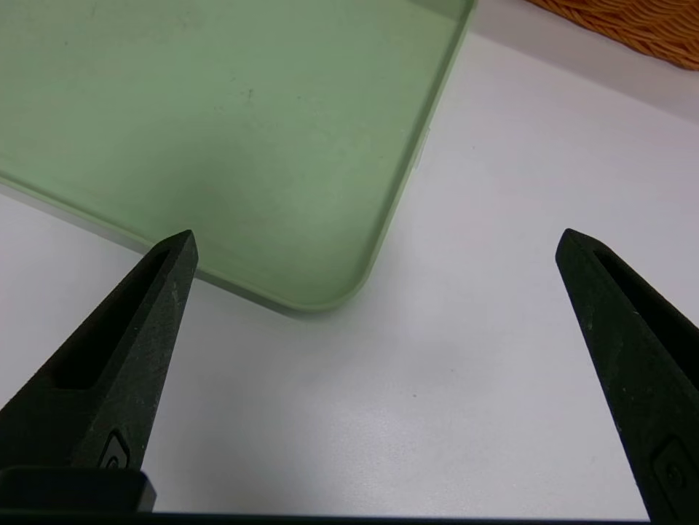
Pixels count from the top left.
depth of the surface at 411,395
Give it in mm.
about 256 mm

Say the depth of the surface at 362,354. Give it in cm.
about 25.9 cm

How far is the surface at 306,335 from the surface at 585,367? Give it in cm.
about 16.1 cm

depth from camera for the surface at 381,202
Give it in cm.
about 28.3 cm

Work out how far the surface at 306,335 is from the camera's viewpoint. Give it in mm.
about 257 mm

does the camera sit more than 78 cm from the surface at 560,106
no

